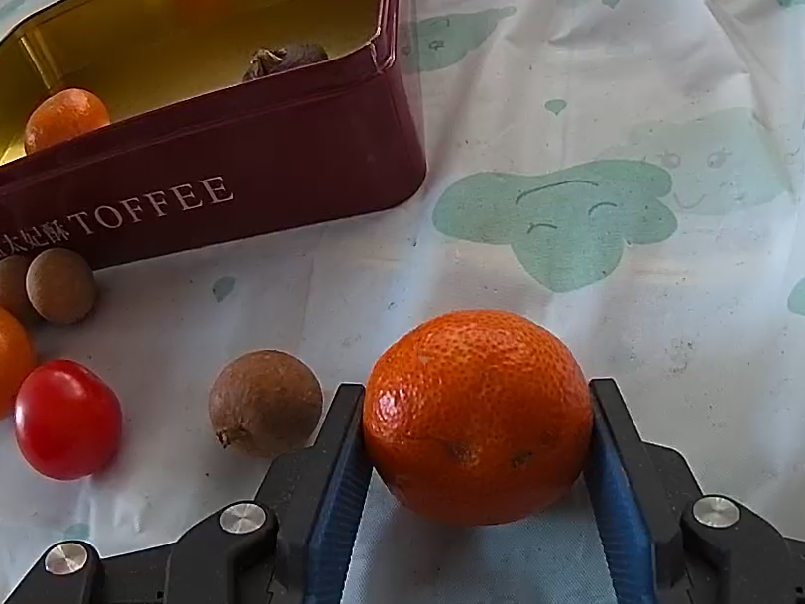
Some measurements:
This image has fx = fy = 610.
### Given the tangerine located at (479, 405) and the dark fruit located at (265, 405), return the one farther from the camera.
dark fruit

### Not the length, the width: how wide is the tangerine located at (479, 405) (cm)?
4.0

### Please tell me the depth of the red tomato located at (66, 414) as seen from the camera. [cm]
12.1

